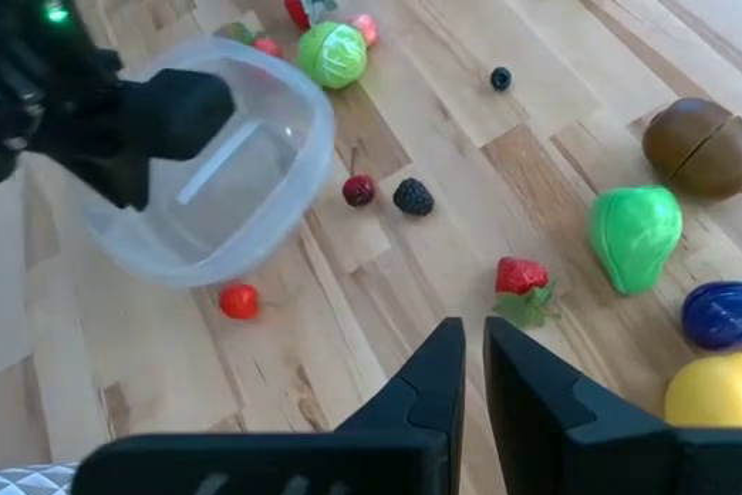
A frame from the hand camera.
width of the small red ball in scene:
0.026m
the dark berry vs the strawberry nearer:
The strawberry
